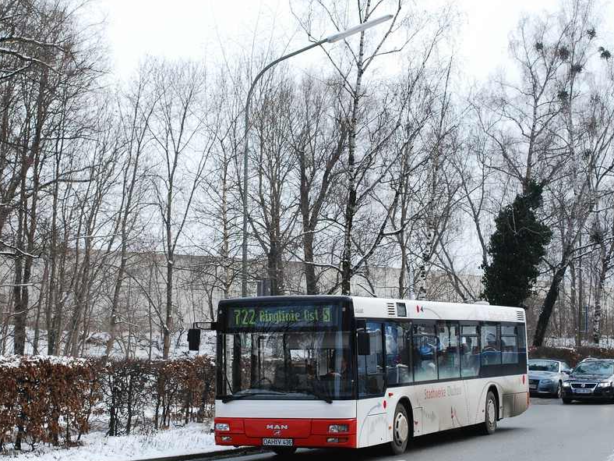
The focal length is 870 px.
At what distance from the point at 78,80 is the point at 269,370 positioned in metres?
11.7

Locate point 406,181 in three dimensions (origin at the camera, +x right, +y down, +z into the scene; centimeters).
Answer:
(380, -188, 3326)

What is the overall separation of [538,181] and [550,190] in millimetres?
1084

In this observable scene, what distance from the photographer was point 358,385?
13698 millimetres

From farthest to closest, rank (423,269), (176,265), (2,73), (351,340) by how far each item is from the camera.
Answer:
(176,265), (423,269), (2,73), (351,340)

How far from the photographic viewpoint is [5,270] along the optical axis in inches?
1476

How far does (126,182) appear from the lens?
129 feet

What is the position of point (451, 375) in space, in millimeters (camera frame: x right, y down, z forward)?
(2924, 2934, 17581)

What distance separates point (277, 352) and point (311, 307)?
90cm

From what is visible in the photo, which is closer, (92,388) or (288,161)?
(92,388)

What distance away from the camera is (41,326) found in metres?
32.2

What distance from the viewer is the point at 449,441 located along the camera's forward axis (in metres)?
18.3

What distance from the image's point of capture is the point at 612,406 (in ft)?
98.8

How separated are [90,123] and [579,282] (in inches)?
2136

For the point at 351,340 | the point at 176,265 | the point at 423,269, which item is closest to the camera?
the point at 351,340

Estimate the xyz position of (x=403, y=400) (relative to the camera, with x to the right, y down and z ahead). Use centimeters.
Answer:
(172, 303, 1547)

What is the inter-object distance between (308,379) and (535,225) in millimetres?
33073

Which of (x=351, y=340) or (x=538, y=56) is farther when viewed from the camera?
(x=538, y=56)

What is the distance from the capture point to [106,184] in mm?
33980

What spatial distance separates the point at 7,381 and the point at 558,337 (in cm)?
6621

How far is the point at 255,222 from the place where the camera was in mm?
35115

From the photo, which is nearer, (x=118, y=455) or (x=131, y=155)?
(x=118, y=455)

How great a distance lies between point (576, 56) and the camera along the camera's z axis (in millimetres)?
46754
